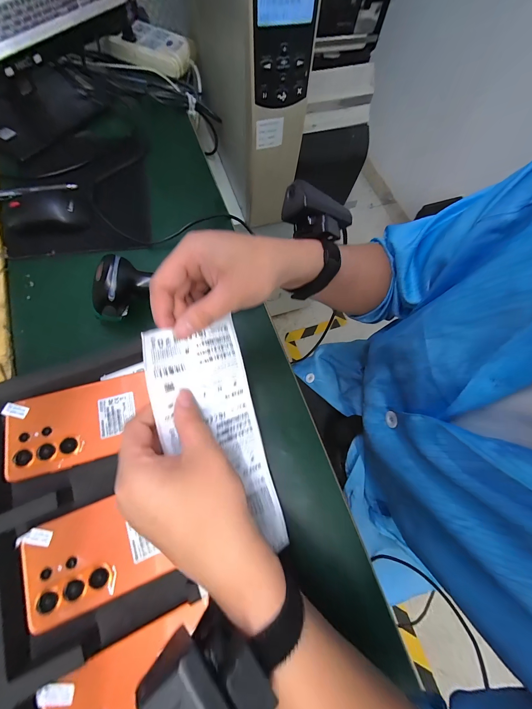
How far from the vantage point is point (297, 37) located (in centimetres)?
33.4

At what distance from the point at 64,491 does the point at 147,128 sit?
0.589 m

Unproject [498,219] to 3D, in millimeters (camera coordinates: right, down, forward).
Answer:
(194, -112, 217)

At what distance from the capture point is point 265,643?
14.1 cm

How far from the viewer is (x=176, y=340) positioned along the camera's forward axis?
21.1cm

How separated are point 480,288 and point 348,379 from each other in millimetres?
296

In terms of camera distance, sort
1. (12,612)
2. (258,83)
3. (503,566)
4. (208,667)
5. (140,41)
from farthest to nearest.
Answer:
(140,41) > (258,83) > (12,612) > (503,566) > (208,667)

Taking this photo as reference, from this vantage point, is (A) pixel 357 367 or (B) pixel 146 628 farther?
(A) pixel 357 367

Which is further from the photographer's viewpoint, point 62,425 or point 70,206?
point 70,206

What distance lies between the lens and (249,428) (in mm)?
242

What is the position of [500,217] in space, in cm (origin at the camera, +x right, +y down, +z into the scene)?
(19.4, -11.3, 21.5)

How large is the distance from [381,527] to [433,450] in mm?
251

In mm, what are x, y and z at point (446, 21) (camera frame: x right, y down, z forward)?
(343, -632, 494)

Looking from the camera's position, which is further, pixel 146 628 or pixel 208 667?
pixel 146 628

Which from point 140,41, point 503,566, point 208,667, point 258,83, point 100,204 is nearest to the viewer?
point 208,667

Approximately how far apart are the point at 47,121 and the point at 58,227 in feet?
0.942

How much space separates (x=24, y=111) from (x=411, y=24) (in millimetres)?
696

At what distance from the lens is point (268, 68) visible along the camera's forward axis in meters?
0.353

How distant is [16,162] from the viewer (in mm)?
453

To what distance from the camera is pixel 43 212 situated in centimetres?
39.9

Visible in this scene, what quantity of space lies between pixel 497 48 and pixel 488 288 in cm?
93.2

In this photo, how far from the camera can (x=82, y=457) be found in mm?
259

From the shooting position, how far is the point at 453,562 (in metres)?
0.226
